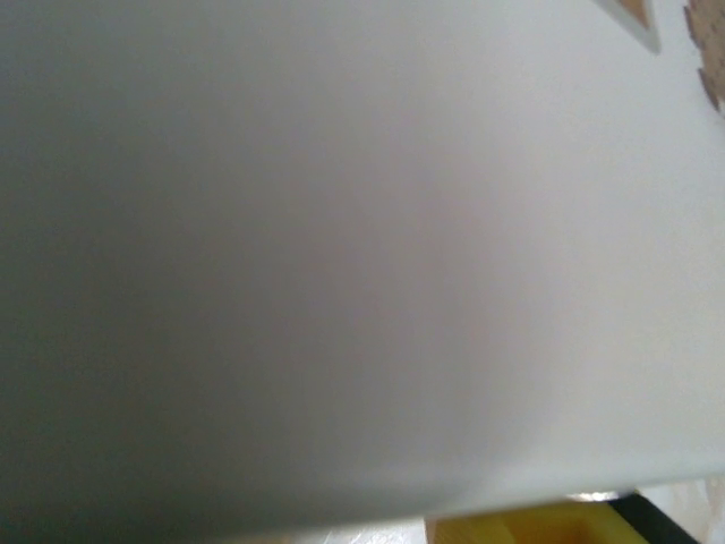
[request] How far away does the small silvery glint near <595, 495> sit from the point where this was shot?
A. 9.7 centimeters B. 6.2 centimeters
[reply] B. 6.2 centimeters
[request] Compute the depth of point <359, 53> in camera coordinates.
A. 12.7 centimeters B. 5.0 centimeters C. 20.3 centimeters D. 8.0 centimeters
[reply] B. 5.0 centimeters
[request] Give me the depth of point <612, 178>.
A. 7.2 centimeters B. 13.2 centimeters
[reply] A. 7.2 centimeters
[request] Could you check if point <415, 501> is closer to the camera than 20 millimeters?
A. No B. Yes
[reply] A. No
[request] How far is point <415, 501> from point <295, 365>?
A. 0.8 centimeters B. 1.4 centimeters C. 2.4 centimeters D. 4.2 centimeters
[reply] C. 2.4 centimeters
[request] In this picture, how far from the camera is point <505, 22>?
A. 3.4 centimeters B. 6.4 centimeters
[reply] B. 6.4 centimeters
